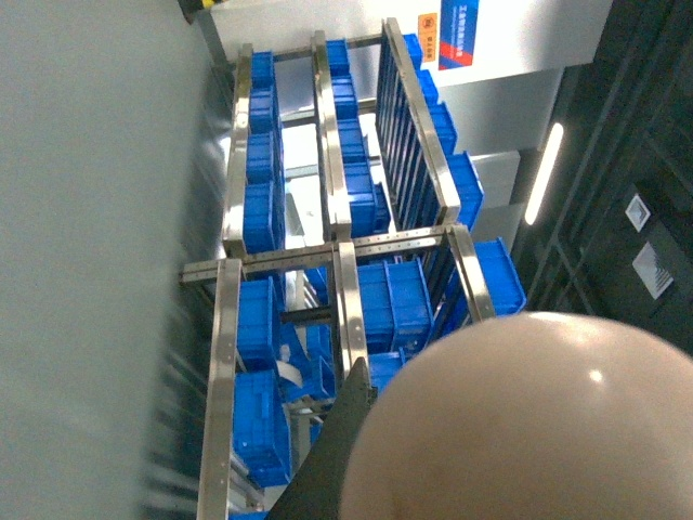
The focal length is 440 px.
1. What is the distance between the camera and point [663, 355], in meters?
0.069
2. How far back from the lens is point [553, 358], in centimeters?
7.0
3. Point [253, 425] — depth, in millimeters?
1760
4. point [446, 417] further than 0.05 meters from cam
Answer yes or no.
yes
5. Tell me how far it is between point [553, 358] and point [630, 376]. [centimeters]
1.1
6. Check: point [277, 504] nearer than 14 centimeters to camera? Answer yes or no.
yes
